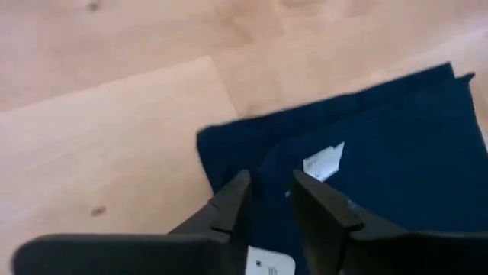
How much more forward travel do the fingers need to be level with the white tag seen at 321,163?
Close to 5.0 centimeters.
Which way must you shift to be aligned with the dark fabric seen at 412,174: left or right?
I'm going with right.
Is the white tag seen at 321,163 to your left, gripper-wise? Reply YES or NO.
NO
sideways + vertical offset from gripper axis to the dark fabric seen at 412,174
Move the gripper 12.1 centimeters to the right and 3.5 centimeters down.
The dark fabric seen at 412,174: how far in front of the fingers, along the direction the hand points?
The dark fabric seen at 412,174: 7.6 centimeters.
